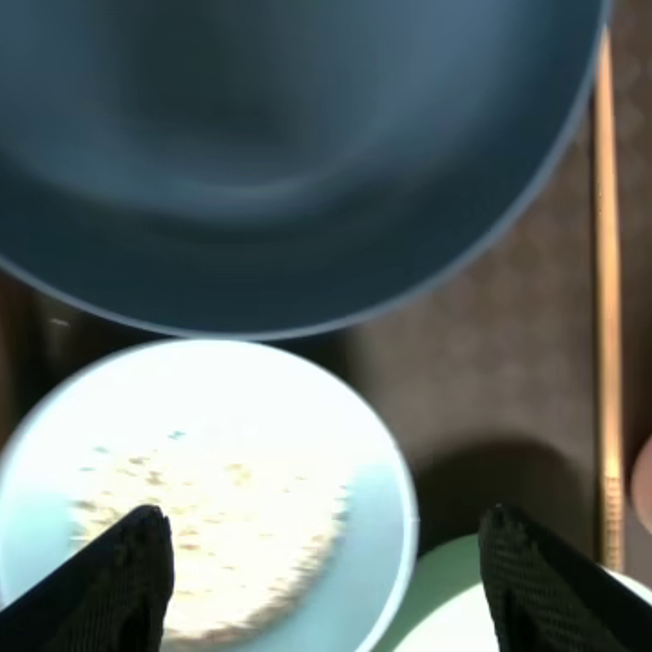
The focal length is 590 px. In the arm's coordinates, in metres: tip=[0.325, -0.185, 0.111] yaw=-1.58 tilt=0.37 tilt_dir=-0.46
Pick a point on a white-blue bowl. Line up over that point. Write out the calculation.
White-blue bowl: at (214, 390)
Going straight down, the gripper lands at: (267, 391)
Offset right in the picture ≈ -0.017 m
Offset up in the picture ≈ -0.001 m
Picture right, in the arm's axes = (cos(yaw), sin(yaw)) = (cos(-1.58), sin(-1.58)) = (-0.009, -1.000)
Picture up, in the arm's axes = (-sin(yaw), cos(yaw)) = (1.000, -0.009)
Move = offset right × picture right + offset up × picture up = -0.017 × (-0.009, -1.000) + (-0.001) × (1.000, -0.009) = (-0.001, 0.017) m
Goal = tip + move = (0.325, -0.185) + (-0.001, 0.017) = (0.324, -0.168) m
Distance to move = √((-0.001)² + 0.017²) = 0.017 m
Already lined up (within 0.02 m)? 0.017 < 0.02, so yes
